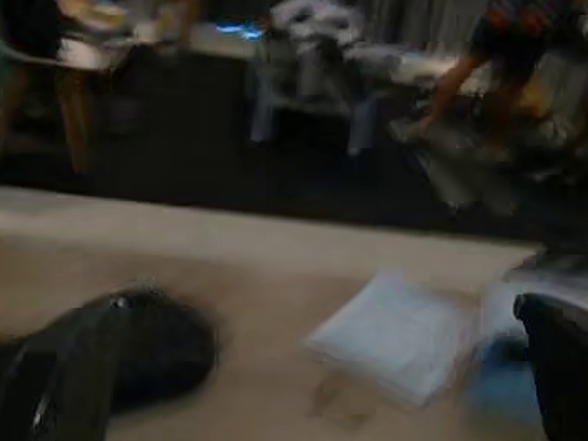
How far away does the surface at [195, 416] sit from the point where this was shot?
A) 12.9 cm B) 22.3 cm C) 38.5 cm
C
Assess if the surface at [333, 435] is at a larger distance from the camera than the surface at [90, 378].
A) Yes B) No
A
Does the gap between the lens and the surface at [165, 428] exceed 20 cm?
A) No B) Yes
B
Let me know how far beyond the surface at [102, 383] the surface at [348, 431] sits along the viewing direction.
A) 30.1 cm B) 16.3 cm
A
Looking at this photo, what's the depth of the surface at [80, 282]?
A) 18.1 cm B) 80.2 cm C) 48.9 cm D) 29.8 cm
C
